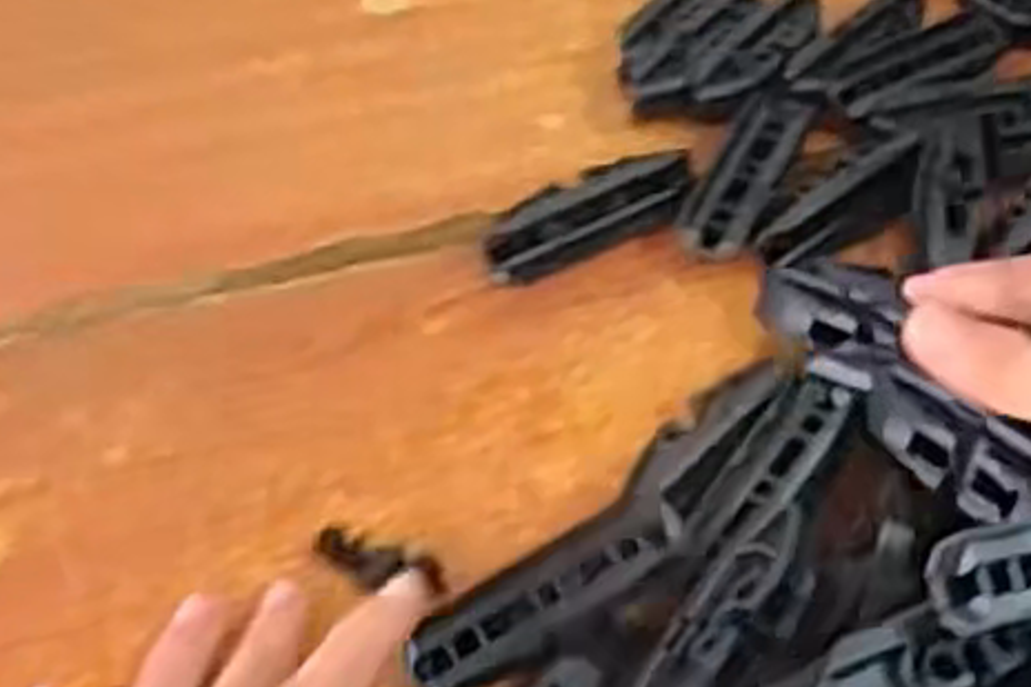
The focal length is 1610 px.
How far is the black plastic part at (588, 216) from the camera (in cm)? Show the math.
Opposite edges: (483, 258), (695, 168)
Physical size ≈ 7.0 cm
Size in the image = √((695 - 483)² + (258 - 168)²) = 230 px
Distance = focal length × physical size / size in the image = 1610 × 7.0 / 230 = 49.0 cm
